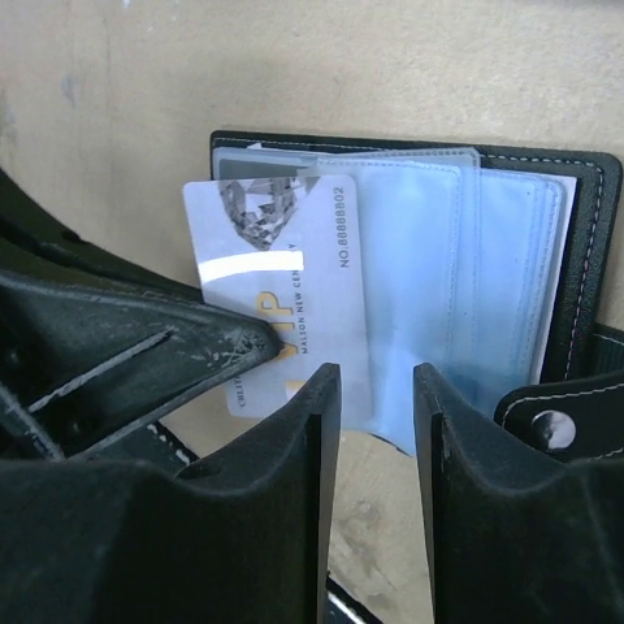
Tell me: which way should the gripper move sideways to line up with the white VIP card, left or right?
Left.
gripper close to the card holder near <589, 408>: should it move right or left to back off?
Left.
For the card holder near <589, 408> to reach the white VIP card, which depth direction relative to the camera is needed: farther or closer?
Farther.
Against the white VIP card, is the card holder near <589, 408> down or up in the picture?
Down.
